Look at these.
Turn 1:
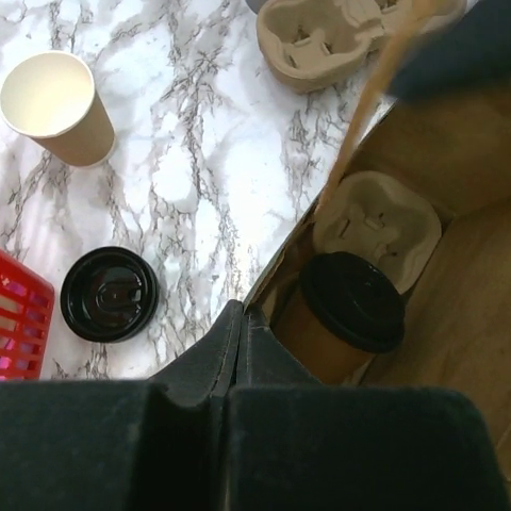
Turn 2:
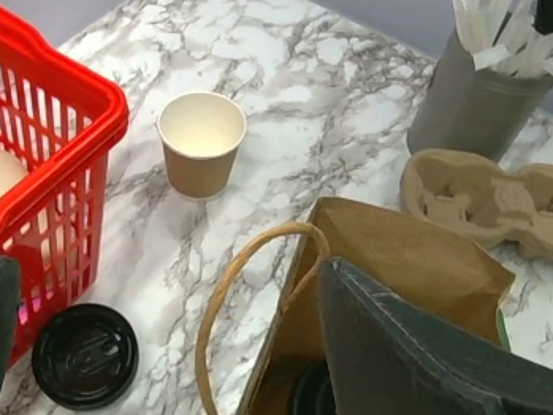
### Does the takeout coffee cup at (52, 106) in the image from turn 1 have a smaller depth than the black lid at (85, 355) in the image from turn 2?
yes

